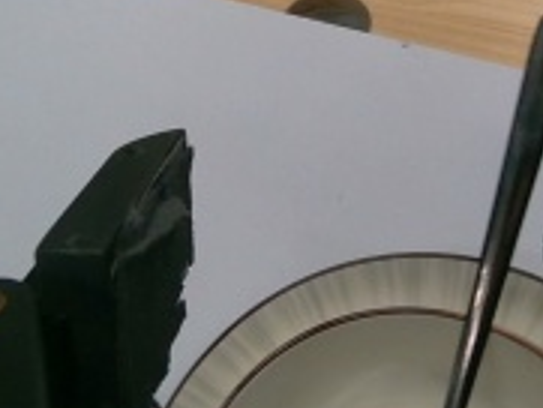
how far the spot at pixel column 235, row 178 from the spoon @ column 505, row 202
I need it in cm. Format: JSON
=> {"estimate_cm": 15.6}
how far the spot at pixel column 310, row 76 from the spot at pixel column 232, row 64
I need it in cm. Format: JSON
=> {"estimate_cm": 4.1}
how far the spot at pixel column 460, row 232 from the spot at pixel column 55, row 55
I need it in cm. Format: JSON
=> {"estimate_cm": 22.5}
how far the spot at pixel column 526, row 235 from the spot at pixel column 184, row 70
I need it in cm. Format: JSON
=> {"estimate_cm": 17.8}
Which is nearer to the camera, would you say: the spoon @ column 505, row 202 or the spot at pixel column 460, row 232? Format: JSON
=> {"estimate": "spoon @ column 505, row 202"}
Would the spot at pixel column 232, row 64 be more than 18 cm from the camera in this shot? Format: JSON
=> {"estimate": true}
The spot at pixel column 184, row 70 — depth in cm? Format: JSON
=> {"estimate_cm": 32.4}
